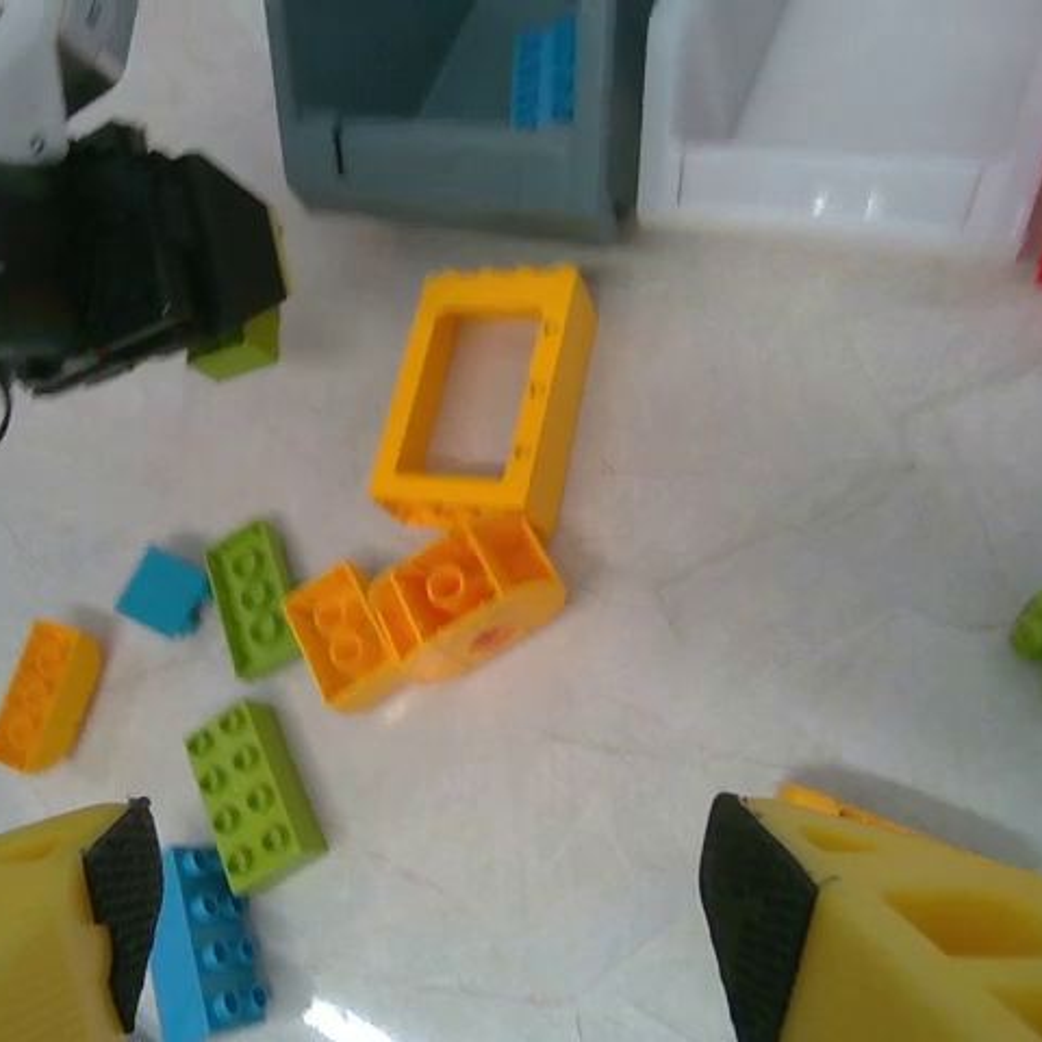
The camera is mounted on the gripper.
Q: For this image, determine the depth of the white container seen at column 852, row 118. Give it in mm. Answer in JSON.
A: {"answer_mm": 319}
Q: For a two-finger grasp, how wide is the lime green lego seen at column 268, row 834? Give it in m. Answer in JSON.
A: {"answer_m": 0.035}
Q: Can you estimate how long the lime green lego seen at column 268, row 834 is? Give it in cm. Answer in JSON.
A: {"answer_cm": 6.4}
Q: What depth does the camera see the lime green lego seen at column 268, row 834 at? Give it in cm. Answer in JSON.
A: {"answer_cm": 30.1}
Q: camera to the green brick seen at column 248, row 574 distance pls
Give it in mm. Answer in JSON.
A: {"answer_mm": 355}
